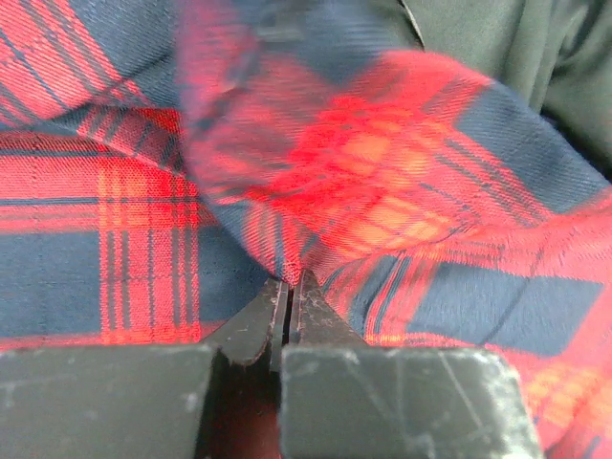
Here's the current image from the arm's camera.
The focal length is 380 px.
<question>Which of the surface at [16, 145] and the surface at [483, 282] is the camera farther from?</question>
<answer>surface at [483, 282]</answer>
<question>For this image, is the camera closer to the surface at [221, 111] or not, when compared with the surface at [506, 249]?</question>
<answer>Yes.</answer>
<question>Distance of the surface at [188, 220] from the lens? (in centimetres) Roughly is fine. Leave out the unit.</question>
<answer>13</answer>
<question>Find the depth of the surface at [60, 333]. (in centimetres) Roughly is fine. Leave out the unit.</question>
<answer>12</answer>
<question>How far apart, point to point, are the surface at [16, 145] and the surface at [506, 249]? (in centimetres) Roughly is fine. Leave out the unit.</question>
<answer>18</answer>
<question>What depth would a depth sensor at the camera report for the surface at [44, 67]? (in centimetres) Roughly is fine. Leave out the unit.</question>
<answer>9</answer>
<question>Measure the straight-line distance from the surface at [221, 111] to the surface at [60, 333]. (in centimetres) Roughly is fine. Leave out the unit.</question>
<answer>9</answer>
